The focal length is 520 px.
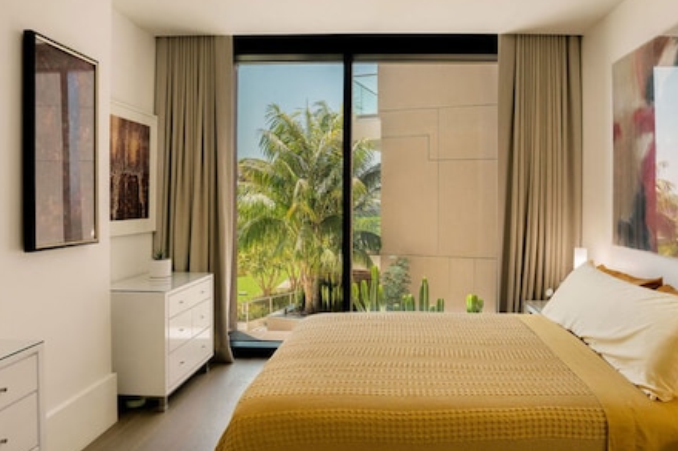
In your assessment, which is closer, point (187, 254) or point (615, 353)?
point (615, 353)

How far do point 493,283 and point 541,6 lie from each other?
2221 mm

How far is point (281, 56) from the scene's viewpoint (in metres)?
4.28

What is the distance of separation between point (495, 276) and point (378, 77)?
1973mm

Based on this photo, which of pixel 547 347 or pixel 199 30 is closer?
pixel 547 347

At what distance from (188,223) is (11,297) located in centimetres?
187

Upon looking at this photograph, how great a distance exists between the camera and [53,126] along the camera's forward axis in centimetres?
268

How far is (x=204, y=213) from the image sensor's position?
427 cm

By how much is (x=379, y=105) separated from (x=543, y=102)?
139 cm

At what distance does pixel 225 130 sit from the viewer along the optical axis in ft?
13.9

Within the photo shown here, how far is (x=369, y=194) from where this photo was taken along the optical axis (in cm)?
468

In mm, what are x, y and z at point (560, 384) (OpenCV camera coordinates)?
(810, 580, 1868)

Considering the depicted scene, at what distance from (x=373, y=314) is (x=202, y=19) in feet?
8.02

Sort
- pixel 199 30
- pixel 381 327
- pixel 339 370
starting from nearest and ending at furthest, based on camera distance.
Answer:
pixel 339 370, pixel 381 327, pixel 199 30

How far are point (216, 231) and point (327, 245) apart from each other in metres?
0.95

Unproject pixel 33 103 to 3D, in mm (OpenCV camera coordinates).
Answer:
(-1392, -562, 2526)

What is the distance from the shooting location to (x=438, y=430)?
1.68 m

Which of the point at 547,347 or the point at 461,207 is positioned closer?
the point at 547,347

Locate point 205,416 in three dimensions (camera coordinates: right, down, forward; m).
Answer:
(-0.79, 1.14, 3.27)

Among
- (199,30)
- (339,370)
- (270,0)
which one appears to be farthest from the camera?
(199,30)

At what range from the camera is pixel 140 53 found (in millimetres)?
4066

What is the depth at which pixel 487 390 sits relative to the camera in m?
1.83

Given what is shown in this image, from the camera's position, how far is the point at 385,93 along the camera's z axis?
457 cm
